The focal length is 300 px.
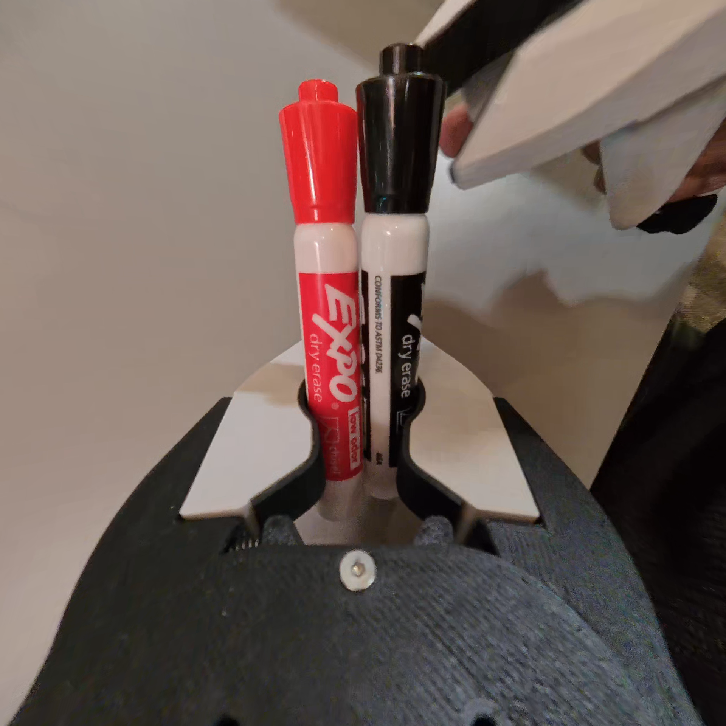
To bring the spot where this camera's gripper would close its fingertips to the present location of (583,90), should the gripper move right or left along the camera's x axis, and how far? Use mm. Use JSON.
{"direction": "right", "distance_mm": 43}

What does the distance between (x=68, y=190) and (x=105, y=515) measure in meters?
0.177

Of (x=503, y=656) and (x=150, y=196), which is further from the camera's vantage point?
(x=150, y=196)

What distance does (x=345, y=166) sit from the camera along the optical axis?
7.0 centimetres

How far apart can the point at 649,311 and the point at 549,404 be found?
9.1 centimetres

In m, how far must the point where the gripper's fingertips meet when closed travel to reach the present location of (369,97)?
0.096

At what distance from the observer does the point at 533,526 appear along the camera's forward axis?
0.060m

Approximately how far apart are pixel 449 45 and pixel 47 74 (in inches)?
9.73

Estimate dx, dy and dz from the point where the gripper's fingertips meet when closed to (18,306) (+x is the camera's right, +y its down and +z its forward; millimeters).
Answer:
(-178, -20, 14)

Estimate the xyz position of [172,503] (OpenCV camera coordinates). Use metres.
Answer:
(-0.040, 0.029, 0.064)

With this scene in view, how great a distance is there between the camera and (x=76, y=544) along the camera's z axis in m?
0.144

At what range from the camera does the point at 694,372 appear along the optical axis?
233mm

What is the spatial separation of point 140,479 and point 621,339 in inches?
11.02

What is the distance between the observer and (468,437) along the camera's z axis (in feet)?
0.261

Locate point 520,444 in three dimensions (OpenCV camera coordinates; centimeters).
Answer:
(4.0, 2.1, 7.8)

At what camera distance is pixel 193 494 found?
0.215 feet

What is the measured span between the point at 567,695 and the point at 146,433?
7.06 inches

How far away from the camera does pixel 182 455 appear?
7.4 centimetres

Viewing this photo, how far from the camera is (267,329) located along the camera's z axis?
0.169 meters

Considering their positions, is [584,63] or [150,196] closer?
[584,63]

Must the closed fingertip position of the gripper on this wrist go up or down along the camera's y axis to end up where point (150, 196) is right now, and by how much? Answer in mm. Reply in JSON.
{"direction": "up", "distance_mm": 87}

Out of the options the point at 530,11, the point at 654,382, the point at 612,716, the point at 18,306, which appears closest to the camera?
the point at 612,716

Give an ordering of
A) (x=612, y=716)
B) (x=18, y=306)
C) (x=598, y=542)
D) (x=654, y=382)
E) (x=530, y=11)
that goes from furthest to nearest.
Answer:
(x=654, y=382) → (x=18, y=306) → (x=530, y=11) → (x=598, y=542) → (x=612, y=716)

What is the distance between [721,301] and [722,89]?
4.857ft

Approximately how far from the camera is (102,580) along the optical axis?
0.171 feet

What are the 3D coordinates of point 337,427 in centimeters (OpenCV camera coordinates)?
(-0.8, 1.9, 9.1)

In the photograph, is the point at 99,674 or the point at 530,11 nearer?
the point at 99,674
